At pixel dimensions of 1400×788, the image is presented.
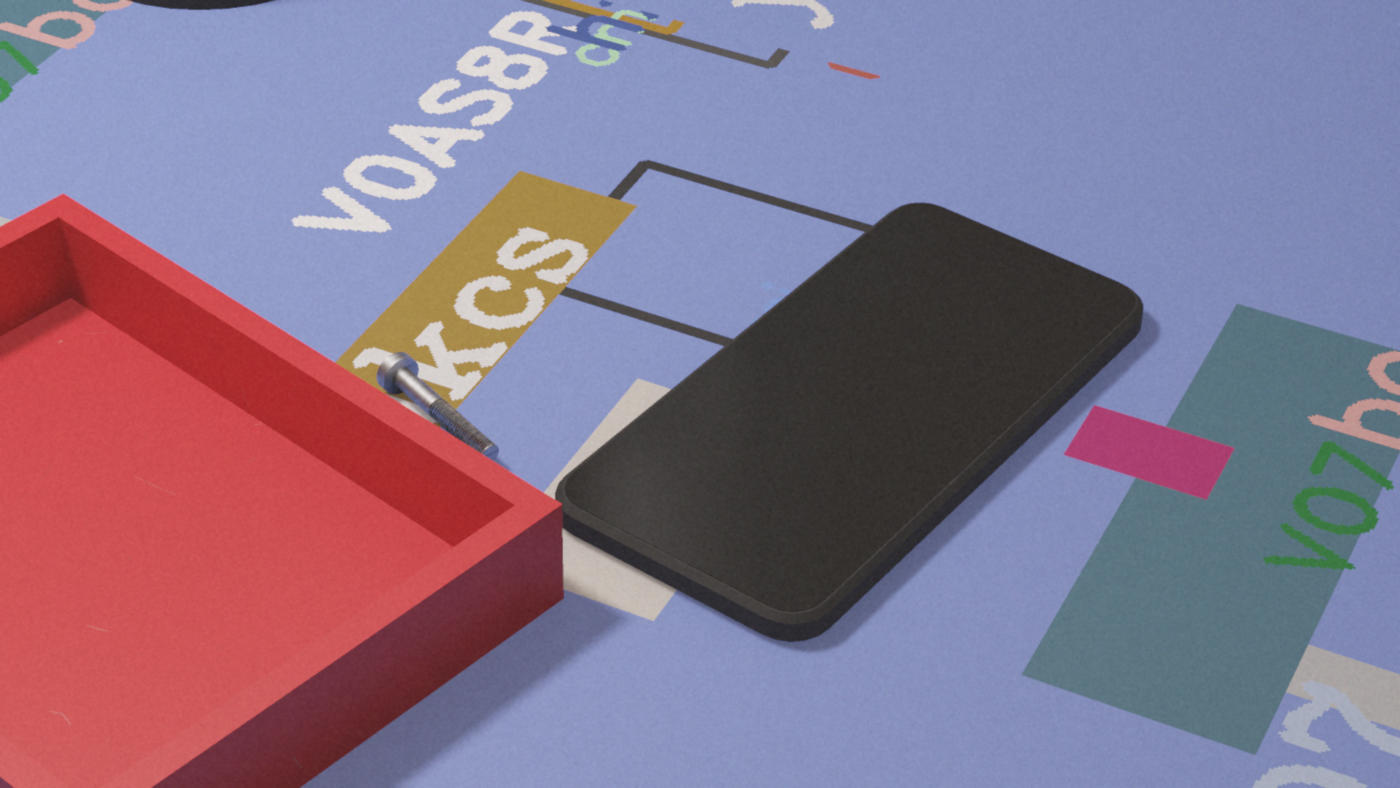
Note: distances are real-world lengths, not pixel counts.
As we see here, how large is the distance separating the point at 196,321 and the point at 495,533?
10.4 centimetres

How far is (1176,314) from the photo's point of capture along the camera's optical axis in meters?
0.689

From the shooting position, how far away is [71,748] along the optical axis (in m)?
0.568

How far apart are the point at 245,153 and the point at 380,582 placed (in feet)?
0.557

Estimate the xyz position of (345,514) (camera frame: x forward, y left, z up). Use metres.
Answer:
(0.624, 0.076, -0.026)

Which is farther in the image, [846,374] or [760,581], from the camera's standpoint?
[846,374]

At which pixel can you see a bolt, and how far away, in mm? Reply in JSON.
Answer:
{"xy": [409, 383], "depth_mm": 653}

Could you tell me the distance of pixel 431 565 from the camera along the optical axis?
1.893 ft

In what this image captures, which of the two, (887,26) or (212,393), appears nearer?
(212,393)

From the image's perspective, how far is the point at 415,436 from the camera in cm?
60.8

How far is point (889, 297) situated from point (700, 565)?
0.104 metres

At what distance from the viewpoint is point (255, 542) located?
2.022 ft

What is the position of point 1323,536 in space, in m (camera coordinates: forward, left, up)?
(0.628, -0.135, -0.031)

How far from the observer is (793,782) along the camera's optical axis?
569 mm

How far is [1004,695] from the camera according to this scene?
58.8cm

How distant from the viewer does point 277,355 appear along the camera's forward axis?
0.629 meters

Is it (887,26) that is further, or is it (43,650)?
(887,26)

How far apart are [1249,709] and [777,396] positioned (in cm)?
12.9
